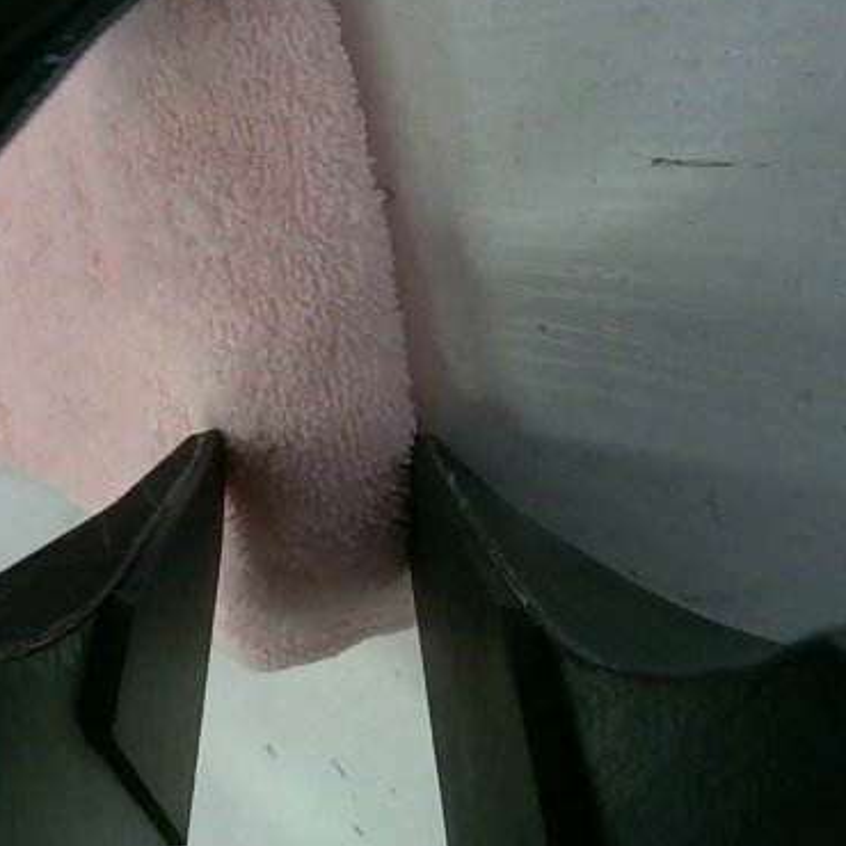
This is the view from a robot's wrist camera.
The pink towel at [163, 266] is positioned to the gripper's left.
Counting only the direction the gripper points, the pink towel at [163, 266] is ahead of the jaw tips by two centimetres.
